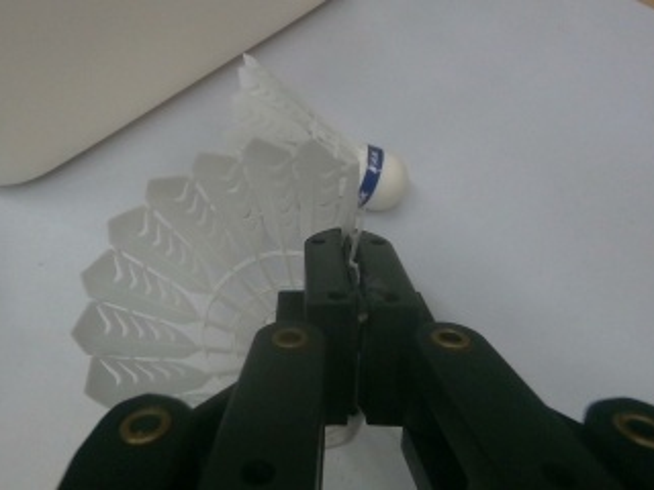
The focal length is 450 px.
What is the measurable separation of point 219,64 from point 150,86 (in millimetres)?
39

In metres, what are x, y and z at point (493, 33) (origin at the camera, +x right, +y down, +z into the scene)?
(0.093, -0.119, 0.255)

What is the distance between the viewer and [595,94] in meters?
0.237

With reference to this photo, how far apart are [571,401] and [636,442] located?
127 millimetres

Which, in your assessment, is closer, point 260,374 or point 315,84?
point 260,374

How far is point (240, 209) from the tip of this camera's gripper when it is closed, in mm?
68

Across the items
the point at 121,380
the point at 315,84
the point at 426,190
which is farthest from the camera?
the point at 315,84

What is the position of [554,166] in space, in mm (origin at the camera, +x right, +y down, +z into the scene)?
(107, -37, 215)

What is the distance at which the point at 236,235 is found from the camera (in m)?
0.170

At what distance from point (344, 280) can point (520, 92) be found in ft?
0.642

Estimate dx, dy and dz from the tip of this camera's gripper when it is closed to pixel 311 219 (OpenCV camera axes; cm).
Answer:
(-0.8, -1.6, 6.0)

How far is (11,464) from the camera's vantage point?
0.144 m

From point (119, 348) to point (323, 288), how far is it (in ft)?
0.339

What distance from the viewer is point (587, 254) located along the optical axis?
7.67 inches

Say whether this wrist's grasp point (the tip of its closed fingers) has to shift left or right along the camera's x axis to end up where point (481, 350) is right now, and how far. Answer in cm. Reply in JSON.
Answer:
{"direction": "right", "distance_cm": 2.2}

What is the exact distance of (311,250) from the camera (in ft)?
0.347

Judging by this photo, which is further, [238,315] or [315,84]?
[315,84]

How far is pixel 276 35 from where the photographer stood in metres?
0.245

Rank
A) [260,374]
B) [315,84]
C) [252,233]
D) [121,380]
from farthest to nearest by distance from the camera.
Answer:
[315,84] > [252,233] > [121,380] > [260,374]

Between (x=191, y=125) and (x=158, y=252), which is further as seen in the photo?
(x=191, y=125)

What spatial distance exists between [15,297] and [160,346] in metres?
0.068

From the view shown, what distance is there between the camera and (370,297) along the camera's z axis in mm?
82

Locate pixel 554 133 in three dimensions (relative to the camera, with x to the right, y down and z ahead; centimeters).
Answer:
(11.1, -5.5, 22.4)

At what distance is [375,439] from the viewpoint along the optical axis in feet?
0.513

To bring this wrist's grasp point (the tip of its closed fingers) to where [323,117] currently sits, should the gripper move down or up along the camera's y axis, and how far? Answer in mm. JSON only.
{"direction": "up", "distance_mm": 70}

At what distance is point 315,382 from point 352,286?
2.8 centimetres

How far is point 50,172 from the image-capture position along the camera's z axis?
19.7 cm
